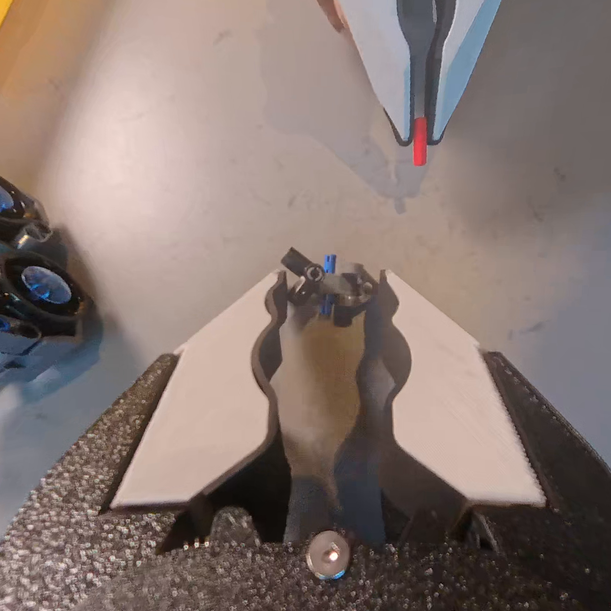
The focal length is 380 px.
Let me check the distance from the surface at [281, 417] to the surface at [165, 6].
approximately 0.210 m
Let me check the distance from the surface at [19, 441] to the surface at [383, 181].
approximately 0.180 m
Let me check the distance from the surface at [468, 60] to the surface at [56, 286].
approximately 0.163 m
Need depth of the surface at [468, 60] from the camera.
approximately 0.125 m
